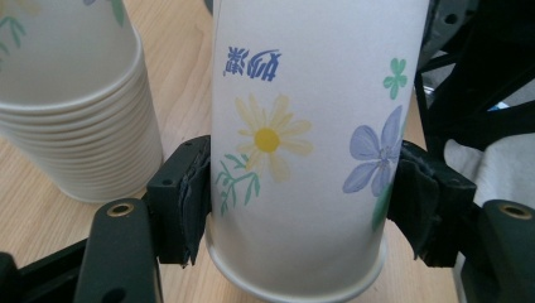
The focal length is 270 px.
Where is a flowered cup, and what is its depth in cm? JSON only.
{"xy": [317, 59], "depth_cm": 5.9}
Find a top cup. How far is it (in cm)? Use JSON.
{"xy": [70, 46], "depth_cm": 9.3}
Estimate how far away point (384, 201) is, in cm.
7.9
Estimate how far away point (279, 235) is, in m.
0.075
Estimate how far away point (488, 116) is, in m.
0.291
